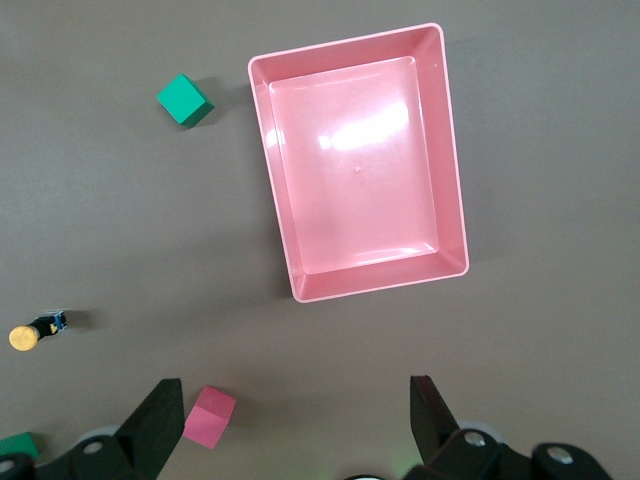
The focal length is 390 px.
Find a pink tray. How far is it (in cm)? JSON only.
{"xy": [356, 120], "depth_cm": 57.8}
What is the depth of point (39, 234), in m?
0.61
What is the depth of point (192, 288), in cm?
63.0
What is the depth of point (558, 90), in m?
0.57
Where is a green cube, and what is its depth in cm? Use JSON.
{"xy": [181, 97], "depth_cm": 52.7}
